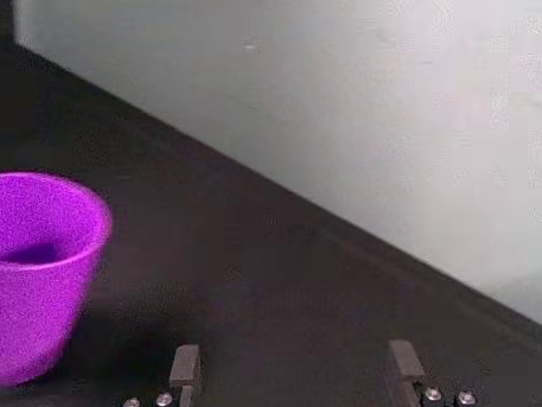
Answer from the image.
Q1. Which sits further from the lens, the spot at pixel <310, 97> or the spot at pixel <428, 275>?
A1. spot at pixel <310, 97>

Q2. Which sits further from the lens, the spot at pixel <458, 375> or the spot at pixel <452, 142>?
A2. spot at pixel <452, 142>

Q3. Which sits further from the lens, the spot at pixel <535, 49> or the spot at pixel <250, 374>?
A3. spot at pixel <535, 49>

